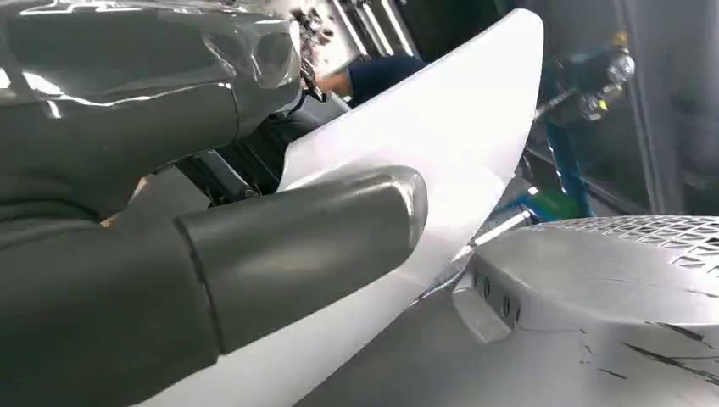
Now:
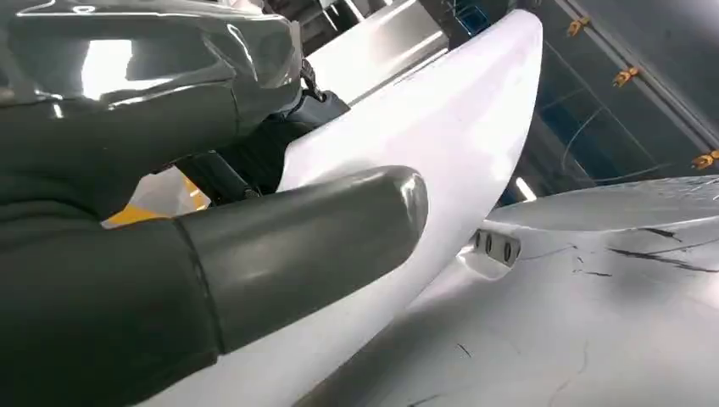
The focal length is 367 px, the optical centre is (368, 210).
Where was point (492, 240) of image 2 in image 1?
[490, 285]
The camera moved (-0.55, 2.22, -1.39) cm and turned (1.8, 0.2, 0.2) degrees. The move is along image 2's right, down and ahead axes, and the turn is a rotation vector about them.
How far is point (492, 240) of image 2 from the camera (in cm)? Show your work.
In image 1: (490, 285)
Lens distortion: small
With the camera's turn undone = (490, 285) rotated by (-1.8, -0.2, -0.2) degrees = (490, 297)
Shift in y = 297 - 240 = 57 px
Pixels from centre = 297 - 210 = 87 px
Depth = (focal length * move down - pixels from centre * move ahead) / shift = (367 * 2.22 - 87 * (-1.39)) / 57 = (814.74 - (-120.93)) / 57 = 935.67 / 57 = 16.4 cm
